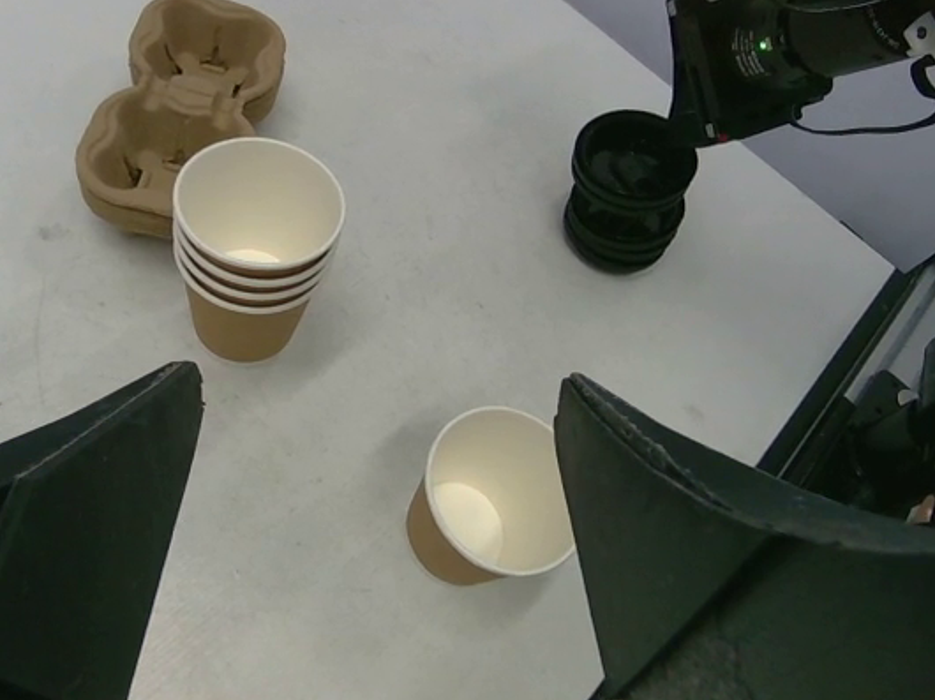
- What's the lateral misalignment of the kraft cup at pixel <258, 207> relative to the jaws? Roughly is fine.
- Best guess: 0.08 m to the left.
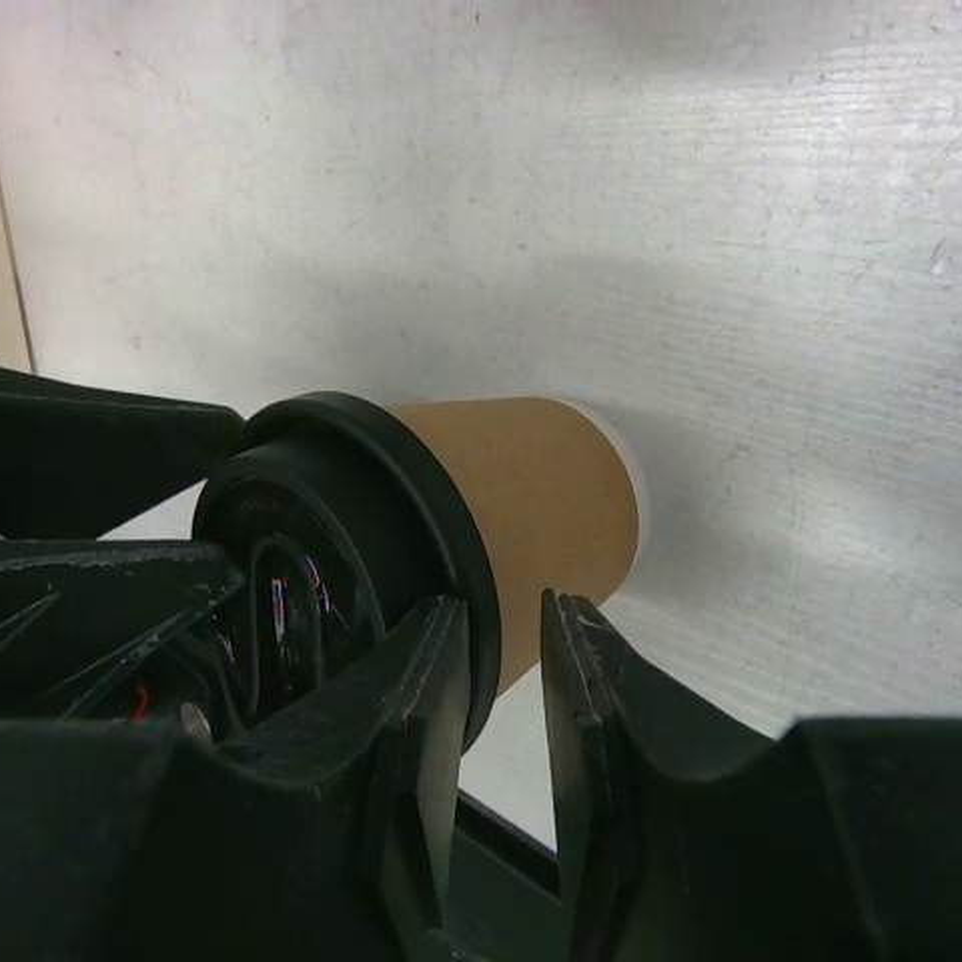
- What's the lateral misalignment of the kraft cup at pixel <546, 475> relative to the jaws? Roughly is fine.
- Best guess: 0.01 m to the right.
